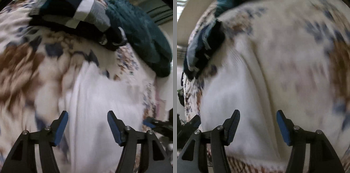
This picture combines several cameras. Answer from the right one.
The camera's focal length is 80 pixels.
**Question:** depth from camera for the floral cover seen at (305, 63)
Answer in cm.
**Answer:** 14.4 cm

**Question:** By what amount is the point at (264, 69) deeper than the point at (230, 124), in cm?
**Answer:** 10.7 cm

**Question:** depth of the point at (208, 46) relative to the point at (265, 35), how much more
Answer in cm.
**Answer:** 5.0 cm

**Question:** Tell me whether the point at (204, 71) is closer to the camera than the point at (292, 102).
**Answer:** no

